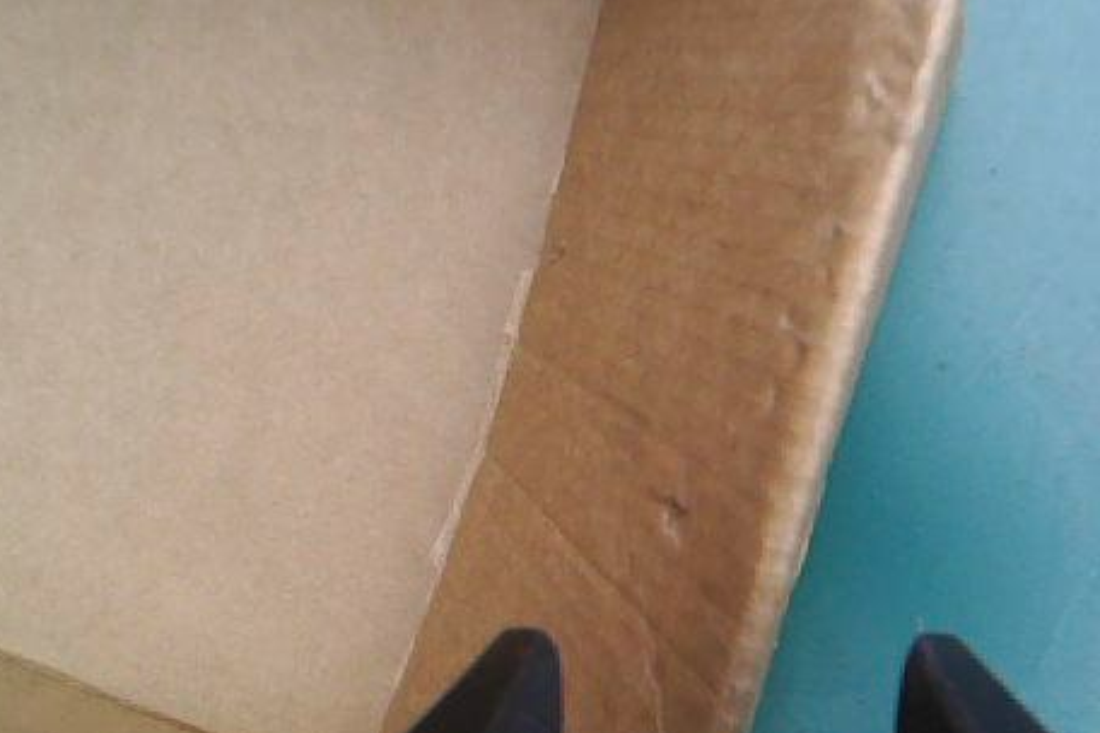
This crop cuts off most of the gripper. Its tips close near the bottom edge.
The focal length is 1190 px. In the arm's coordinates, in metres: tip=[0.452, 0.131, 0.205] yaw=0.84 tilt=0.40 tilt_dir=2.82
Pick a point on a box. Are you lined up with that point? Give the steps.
Box: pixel (413, 278)
Spot straight below the gripper: (736, 701)
Gap right in the image ≈ -0.084 m
Gap up in the image ≈ 0.058 m
Image right, in the arm's axes = (cos(yaw), sin(yaw)) = (cos(0.84), sin(0.84)) = (0.667, 0.745)
Image up, in the arm's axes = (-sin(yaw), cos(yaw)) = (-0.745, 0.667)
Move = gap right × image right + gap up × image up = -0.084 × (0.667, 0.745) + 0.058 × (-0.745, 0.667) = (-0.099, -0.024) m
New position = tip + move = (0.452, 0.131) + (-0.099, -0.024) = (0.353, 0.107) m
Distance to move = √((-0.099)² + (-0.024)²) = 0.102 m
Lined up (within 0.02 m)? 0.102 ≥ 0.02, so no
